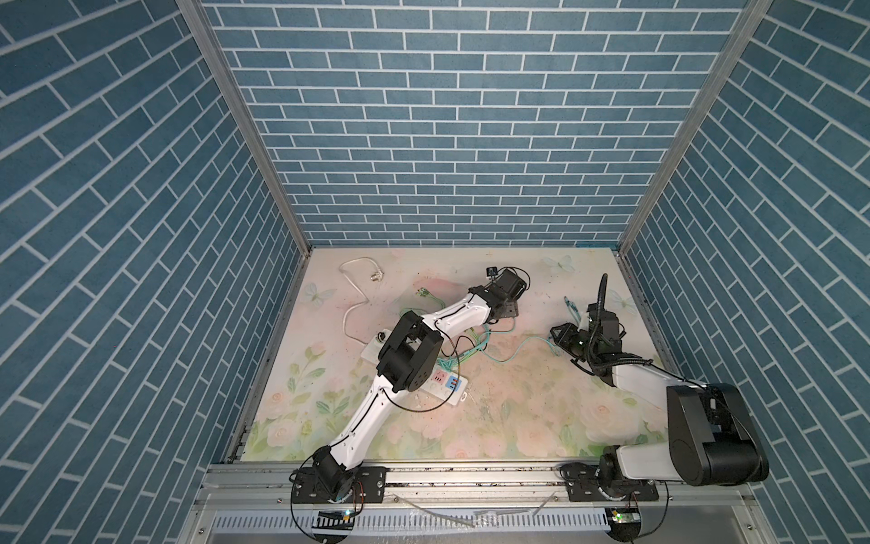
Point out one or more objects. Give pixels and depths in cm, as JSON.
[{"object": "aluminium base rail", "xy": [520, 499], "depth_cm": 74.4}]
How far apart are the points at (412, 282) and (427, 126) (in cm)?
48.7
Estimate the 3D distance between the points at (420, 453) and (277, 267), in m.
0.73
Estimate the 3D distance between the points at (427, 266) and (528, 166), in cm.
47.0
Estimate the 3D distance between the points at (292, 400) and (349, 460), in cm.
33.4
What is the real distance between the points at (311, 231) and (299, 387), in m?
0.58
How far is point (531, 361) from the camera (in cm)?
95.9
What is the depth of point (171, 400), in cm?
67.3
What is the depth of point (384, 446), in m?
0.81
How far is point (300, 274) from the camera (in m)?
1.23
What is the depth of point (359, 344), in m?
0.97
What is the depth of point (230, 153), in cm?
86.4
